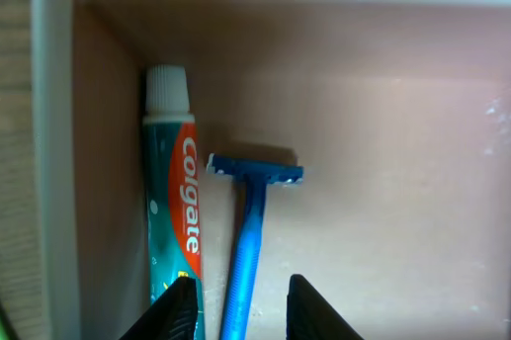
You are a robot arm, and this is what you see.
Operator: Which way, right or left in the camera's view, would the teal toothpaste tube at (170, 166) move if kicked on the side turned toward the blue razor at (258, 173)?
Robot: left
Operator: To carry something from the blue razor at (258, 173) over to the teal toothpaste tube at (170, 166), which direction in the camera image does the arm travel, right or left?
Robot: left
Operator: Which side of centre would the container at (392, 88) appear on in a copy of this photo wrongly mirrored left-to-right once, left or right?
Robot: left
